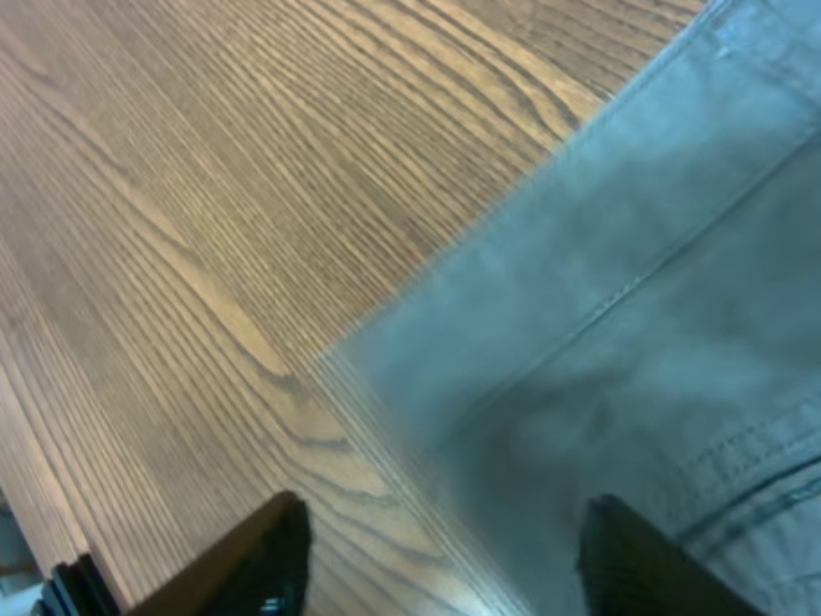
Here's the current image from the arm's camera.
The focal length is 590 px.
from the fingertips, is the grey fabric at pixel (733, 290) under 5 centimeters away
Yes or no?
No.
